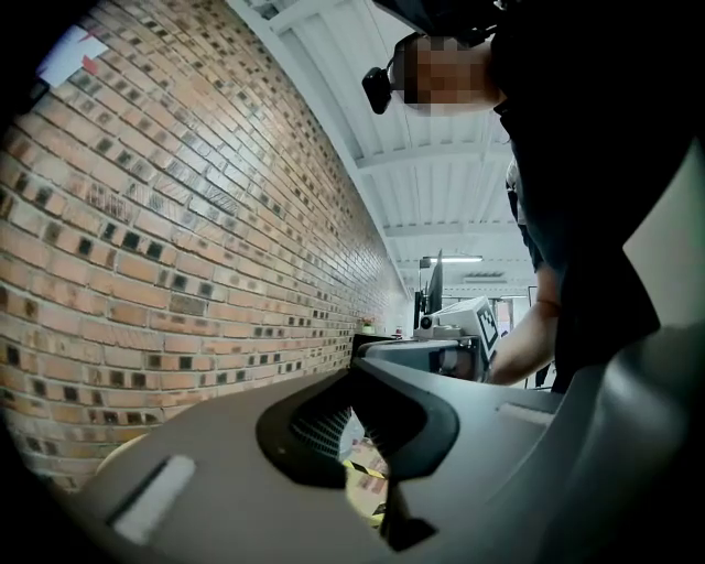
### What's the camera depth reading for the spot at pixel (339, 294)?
Approximately 130.8 centimeters.

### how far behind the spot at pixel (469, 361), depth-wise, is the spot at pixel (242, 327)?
By about 41.3 centimeters.

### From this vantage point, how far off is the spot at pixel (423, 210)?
246.2 centimeters or so.

